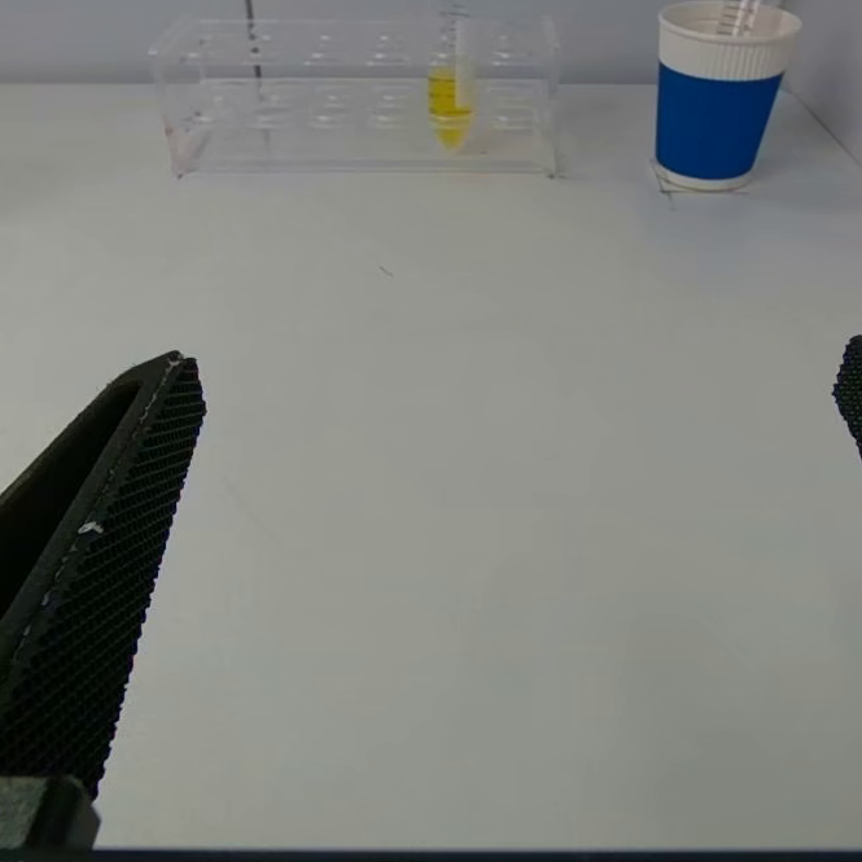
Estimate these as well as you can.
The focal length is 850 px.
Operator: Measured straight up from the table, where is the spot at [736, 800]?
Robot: about 0.0 inches
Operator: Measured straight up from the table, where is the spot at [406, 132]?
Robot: about 0.7 inches
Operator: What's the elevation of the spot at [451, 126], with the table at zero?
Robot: about 1.1 inches
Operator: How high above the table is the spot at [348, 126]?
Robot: about 0.8 inches
